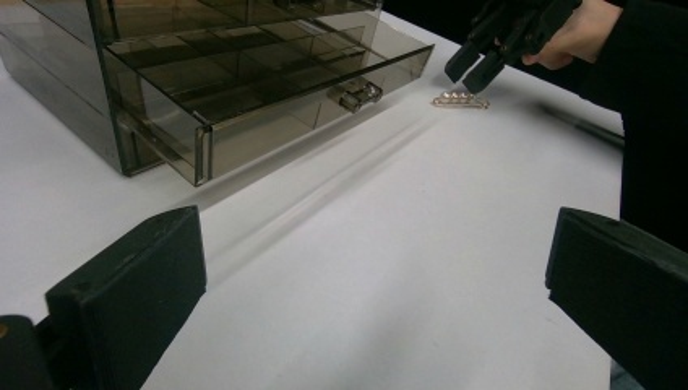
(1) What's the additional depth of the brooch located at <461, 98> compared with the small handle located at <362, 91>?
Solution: 158 millimetres
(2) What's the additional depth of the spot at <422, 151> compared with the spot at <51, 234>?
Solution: 128 millimetres
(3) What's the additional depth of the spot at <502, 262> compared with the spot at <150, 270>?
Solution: 146 millimetres
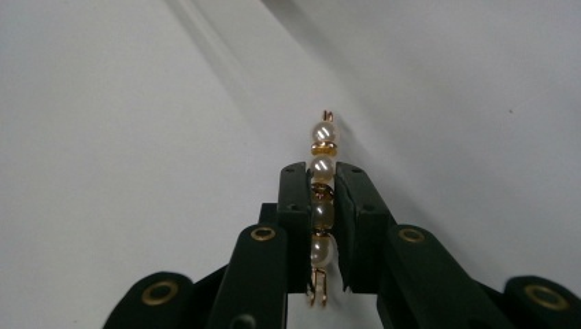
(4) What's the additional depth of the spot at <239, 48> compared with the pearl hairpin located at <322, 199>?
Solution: 59 millimetres
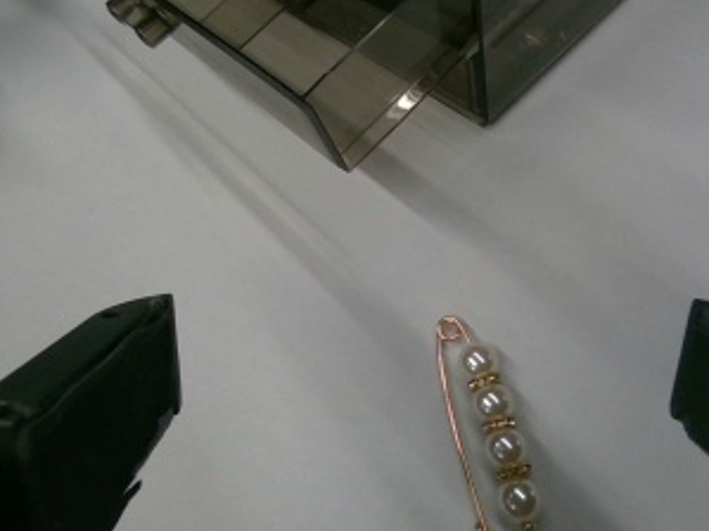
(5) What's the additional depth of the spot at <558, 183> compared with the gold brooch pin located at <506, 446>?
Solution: 34 millimetres
